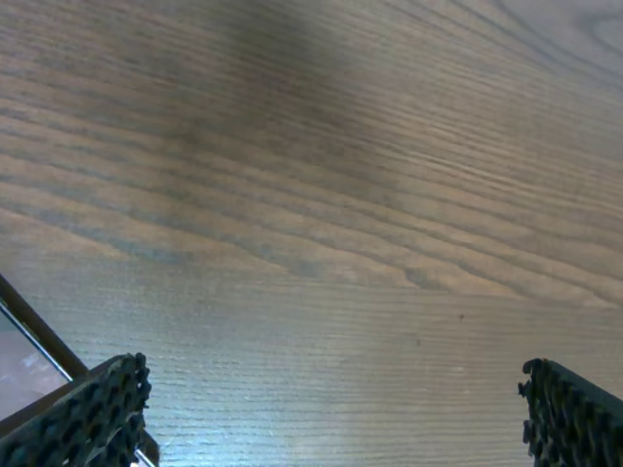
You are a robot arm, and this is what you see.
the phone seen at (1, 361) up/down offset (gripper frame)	down 65 mm
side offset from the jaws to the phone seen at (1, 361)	left 159 mm
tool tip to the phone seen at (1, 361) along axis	76 mm
